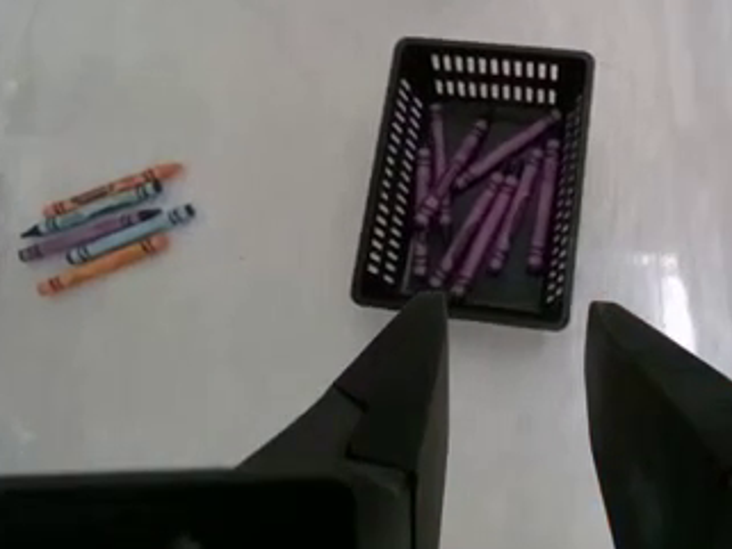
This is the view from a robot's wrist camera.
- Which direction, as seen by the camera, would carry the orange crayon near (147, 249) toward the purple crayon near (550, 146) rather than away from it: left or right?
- Right.
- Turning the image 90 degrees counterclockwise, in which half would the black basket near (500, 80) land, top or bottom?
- Top.
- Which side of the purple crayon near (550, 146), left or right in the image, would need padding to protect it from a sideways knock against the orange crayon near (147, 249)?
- Left.
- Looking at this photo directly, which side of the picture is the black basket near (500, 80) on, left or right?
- Right.
